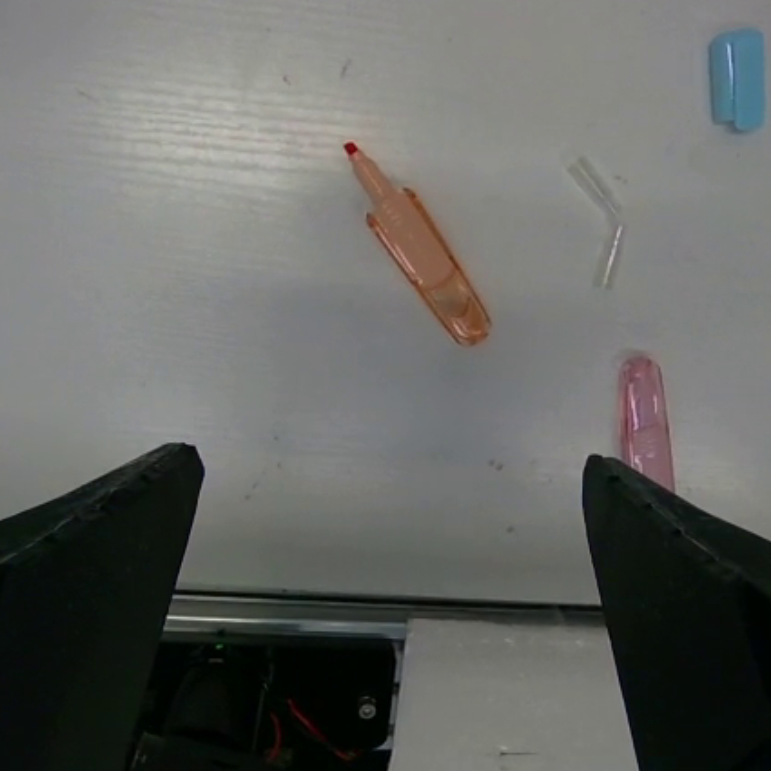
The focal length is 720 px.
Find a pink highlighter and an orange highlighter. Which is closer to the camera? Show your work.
Pink highlighter: pixel (646, 452), depth ≈ 38.5 cm
Orange highlighter: pixel (401, 224), depth ≈ 33.8 cm
Depths: 33.8 < 38.5
Closer to the camera: orange highlighter
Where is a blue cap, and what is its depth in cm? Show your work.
Pixel: (735, 51)
Edges: (737, 29), (737, 129)
Apparent span = 129 − 29 = 100 px
Physical span ≈ 4.5 cm
Depth = focal length × physical span / apparent span = 720 × 4.5 / 100 = 32.4 cm
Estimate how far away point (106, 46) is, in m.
0.314
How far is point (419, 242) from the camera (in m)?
0.341
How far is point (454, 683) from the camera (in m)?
0.419
